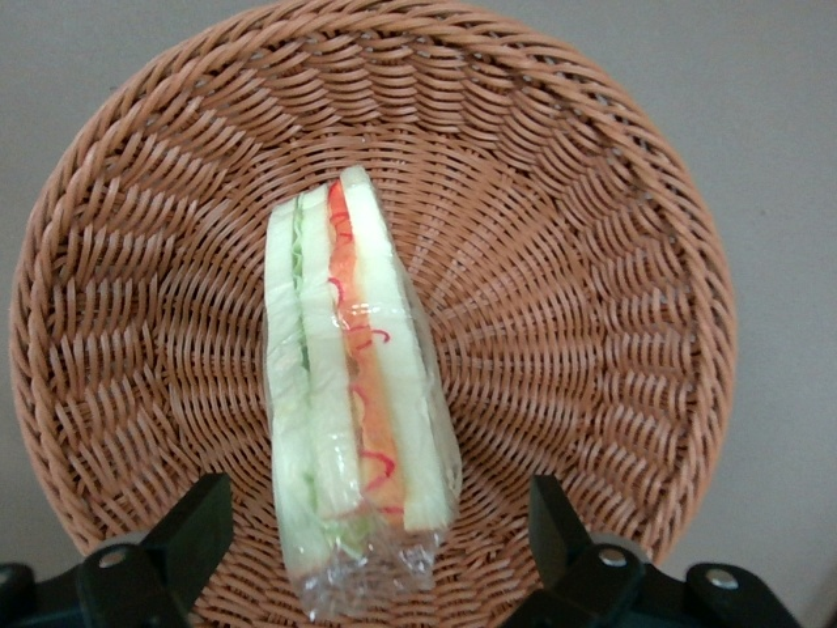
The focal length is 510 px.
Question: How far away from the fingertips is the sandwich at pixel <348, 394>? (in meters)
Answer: Straight-line range from the fingertips to the sandwich at pixel <348, 394>: 0.036 metres.

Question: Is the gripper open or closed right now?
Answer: Open

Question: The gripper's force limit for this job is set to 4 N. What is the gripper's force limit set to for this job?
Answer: 4 N

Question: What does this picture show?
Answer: It shows a plastic-wrapped sandwich lying in a round wicker basket, with a black gripper at the bottom edge.

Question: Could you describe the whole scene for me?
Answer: A sandwich in clear plastic wrap lies in a round, brown woven basket. The basket rests on a plain grey surface, and two black gripper fingers reach in from the bottom of the view.

